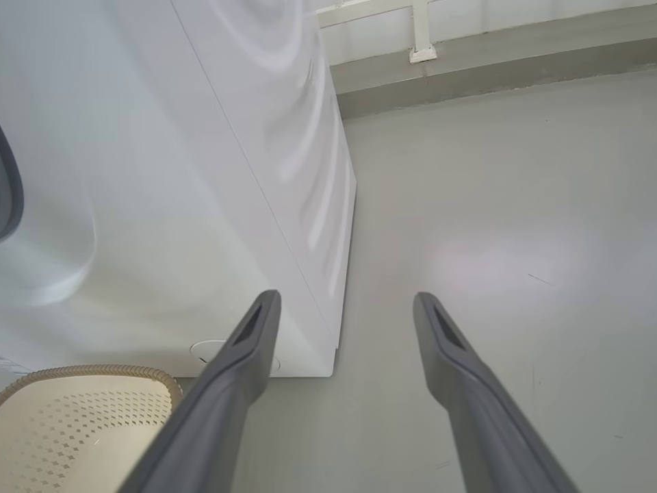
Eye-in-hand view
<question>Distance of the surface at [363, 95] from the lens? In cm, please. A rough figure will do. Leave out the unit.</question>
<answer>84</answer>
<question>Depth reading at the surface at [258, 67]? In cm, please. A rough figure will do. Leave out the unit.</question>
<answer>28</answer>
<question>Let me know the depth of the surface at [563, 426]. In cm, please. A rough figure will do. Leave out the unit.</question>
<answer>33</answer>
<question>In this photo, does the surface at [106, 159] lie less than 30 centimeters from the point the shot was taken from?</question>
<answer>yep</answer>
